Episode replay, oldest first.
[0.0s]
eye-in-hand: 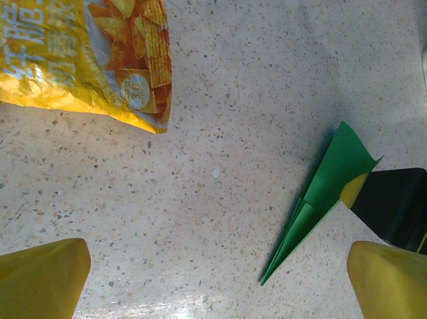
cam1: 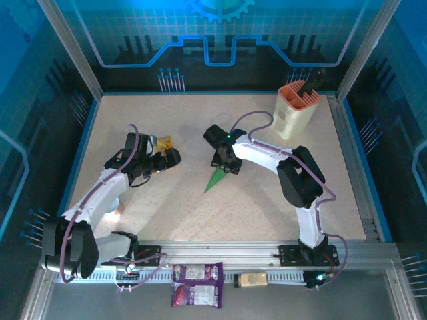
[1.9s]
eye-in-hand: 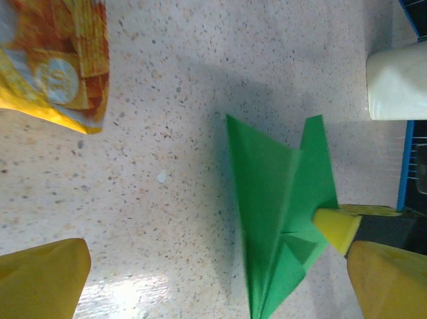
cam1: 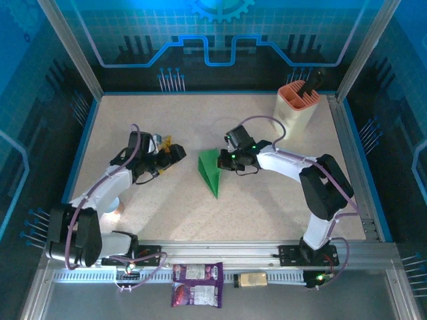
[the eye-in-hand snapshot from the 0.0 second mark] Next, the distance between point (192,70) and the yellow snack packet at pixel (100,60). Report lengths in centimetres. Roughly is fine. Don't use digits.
nine centimetres
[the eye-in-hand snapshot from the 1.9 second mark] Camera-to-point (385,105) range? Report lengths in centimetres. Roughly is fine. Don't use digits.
forty-four centimetres
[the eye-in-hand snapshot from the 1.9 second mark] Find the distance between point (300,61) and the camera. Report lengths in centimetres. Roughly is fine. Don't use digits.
thirty-two centimetres
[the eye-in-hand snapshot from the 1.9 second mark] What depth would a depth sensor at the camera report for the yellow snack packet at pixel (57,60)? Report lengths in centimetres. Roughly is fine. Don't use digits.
twelve centimetres
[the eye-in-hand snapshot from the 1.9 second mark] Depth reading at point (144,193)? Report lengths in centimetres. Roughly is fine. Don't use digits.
twenty centimetres
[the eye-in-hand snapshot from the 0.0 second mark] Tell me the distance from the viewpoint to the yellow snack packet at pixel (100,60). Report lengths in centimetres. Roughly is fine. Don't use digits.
fourteen centimetres
